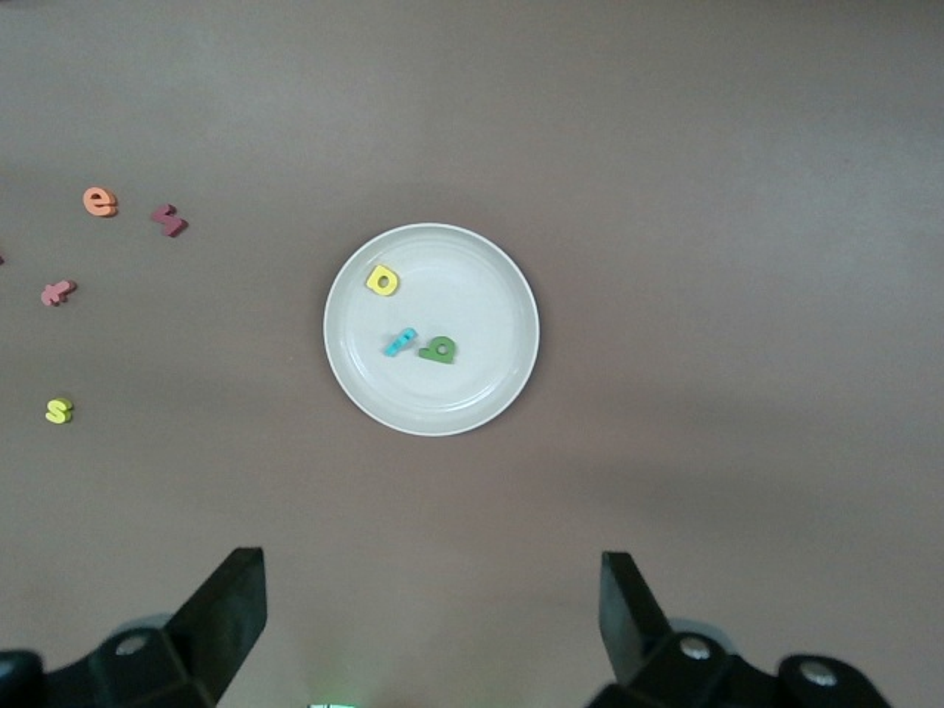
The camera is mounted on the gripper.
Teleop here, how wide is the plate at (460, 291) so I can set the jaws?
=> Measured across, the plate at (460, 291) comes to 19.8 centimetres.
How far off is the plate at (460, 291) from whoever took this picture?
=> From the viewpoint of this photo, the plate at (460, 291) is 53.6 centimetres away.
